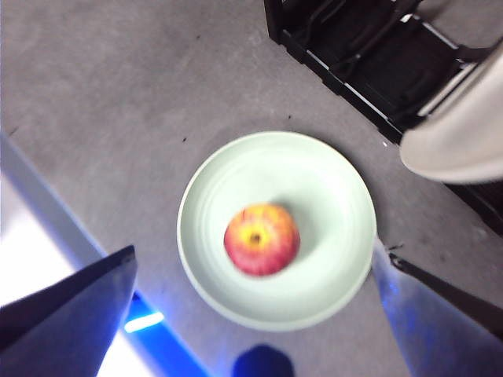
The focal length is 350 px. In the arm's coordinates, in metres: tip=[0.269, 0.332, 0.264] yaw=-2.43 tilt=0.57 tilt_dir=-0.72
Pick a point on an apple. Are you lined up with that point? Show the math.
Apple: pixel (262, 240)
Spot straight below the gripper: (273, 257)
Offset right in the image ≈ -0.010 m
Offset up in the image ≈ 0.014 m
Image right, in the arm's axes = (cos(yaw), sin(yaw)) = (cos(-2.43), sin(-2.43)) = (-0.757, -0.653)
Image up, in the arm's axes = (-sin(yaw), cos(yaw)) = (0.653, -0.757)
Move = offset right × image right + offset up × image up = -0.010 × (-0.757, -0.653) + 0.014 × (0.653, -0.757) = (0.017, -0.004) m
New position = tip + move = (0.269, 0.332) + (0.017, -0.004) = (0.286, 0.328) m
Distance to move = √(0.017² + (-0.004)²) = 0.017 m
Lined up (within 0.02 m)? 0.017 < 0.02, so yes
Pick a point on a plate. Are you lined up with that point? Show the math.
Plate: pixel (330, 196)
Spot straight below the gripper: (273, 257)
Offset right in the image ≈ 0.057 m
Offset up in the image ≈ 0.063 m
Image right, in the arm's axes = (cos(yaw), sin(yaw)) = (cos(-2.43), sin(-2.43)) = (-0.757, -0.653)
Image up, in the arm's axes = (-sin(yaw), cos(yaw)) = (0.653, -0.757)
Move = offset right × image right + offset up × image up = 0.057 × (-0.757, -0.653) + 0.063 × (0.653, -0.757) = (-0.002, -0.085) m
New position = tip + move = (0.269, 0.332) + (-0.002, -0.085) = (0.267, 0.247) m
Distance to move = √((-0.002)² + (-0.085)²) = 0.085 m
Lined up (within 0.02 m)? 0.085 ≥ 0.02, so no
